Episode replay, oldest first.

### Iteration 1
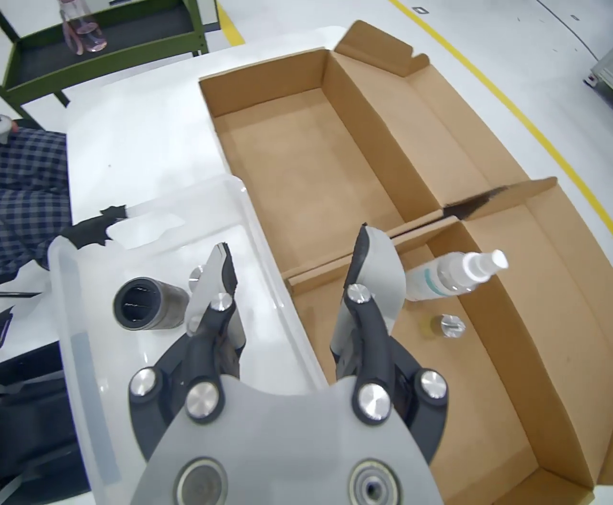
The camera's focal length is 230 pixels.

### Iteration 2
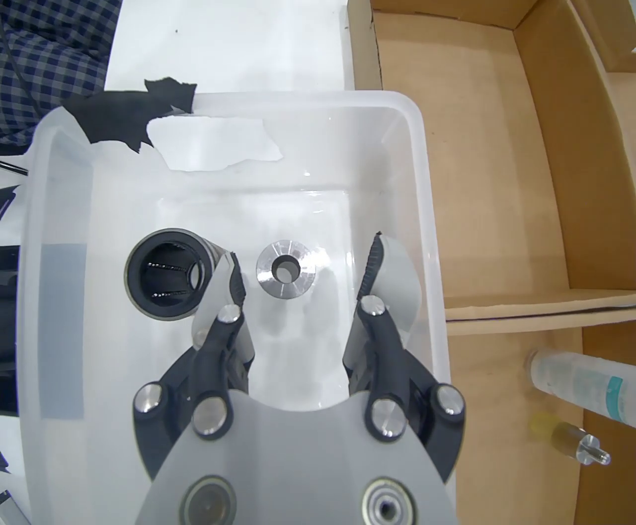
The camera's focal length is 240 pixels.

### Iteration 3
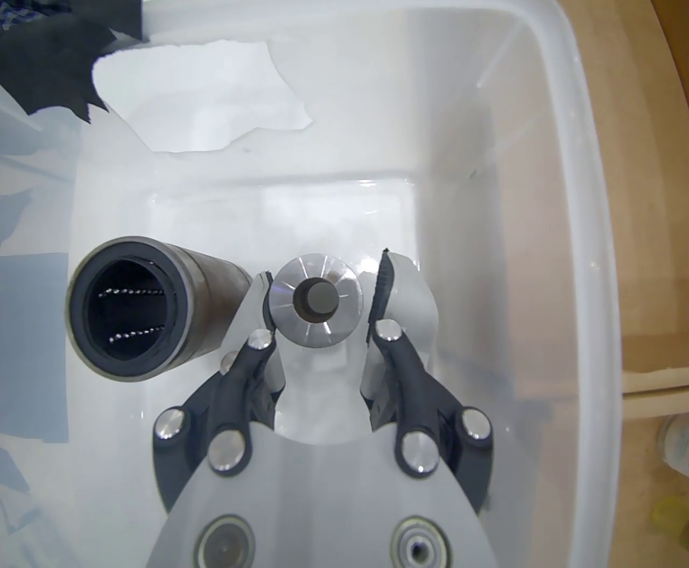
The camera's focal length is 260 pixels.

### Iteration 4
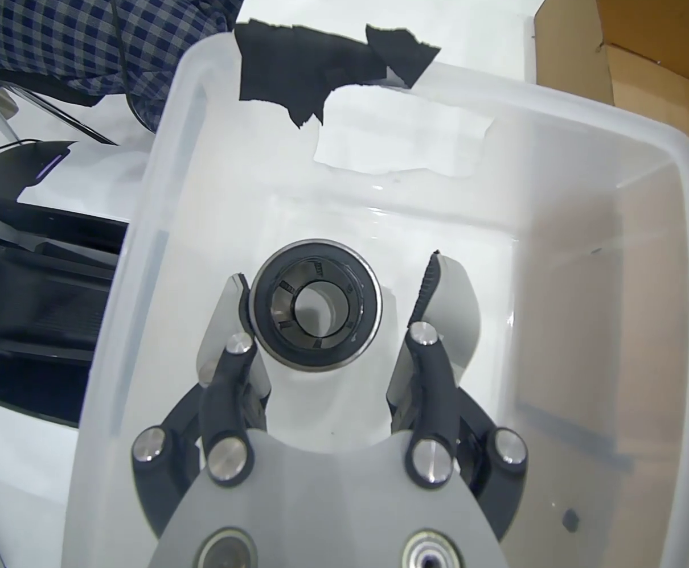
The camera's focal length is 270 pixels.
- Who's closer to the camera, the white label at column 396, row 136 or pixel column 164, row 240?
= pixel column 164, row 240
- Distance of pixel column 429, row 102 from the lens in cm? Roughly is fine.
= 9
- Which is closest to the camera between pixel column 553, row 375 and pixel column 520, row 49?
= pixel column 553, row 375
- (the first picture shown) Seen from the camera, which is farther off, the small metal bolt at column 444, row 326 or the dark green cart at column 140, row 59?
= dark green cart
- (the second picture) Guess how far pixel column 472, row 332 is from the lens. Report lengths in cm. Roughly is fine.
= 14
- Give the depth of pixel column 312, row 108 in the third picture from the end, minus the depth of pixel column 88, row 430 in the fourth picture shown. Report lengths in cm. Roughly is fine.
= 5
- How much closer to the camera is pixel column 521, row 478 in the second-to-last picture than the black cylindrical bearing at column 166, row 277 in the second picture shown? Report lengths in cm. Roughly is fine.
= 8
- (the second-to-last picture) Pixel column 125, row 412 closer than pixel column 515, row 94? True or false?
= false
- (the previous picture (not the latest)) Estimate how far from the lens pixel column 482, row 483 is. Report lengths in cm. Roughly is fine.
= 6
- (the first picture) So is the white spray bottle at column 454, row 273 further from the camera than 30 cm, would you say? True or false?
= false
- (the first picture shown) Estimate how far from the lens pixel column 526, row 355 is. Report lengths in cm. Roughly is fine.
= 22
